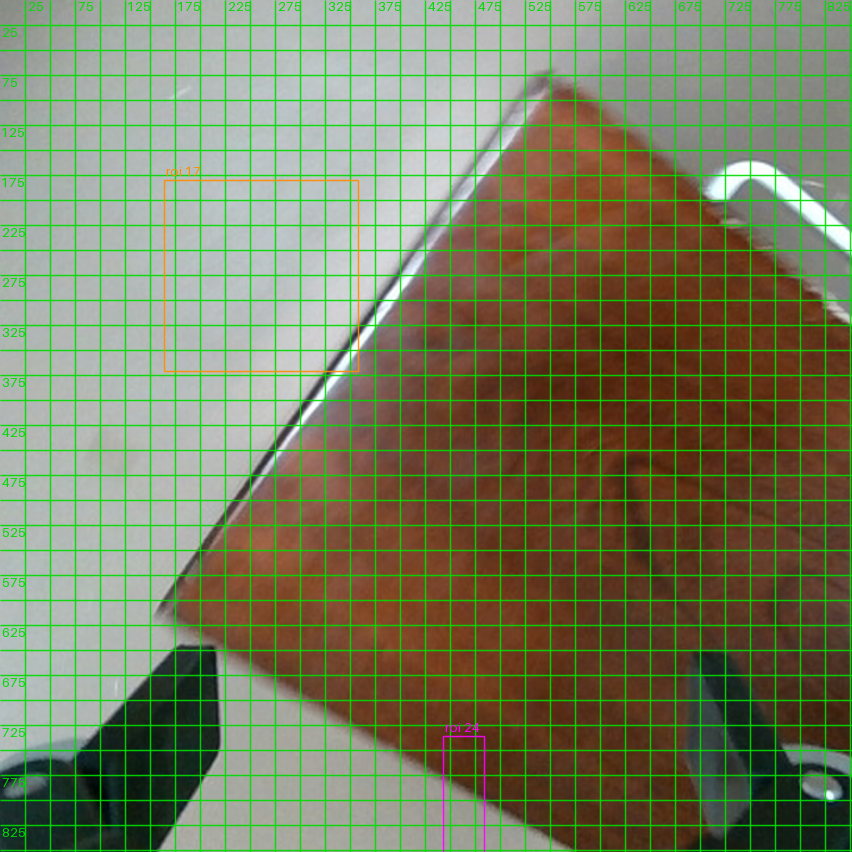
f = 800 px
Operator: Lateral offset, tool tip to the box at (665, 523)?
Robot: Right: 7.5 centimetres
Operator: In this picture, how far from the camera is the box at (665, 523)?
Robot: Approximately 32.5 centimetres
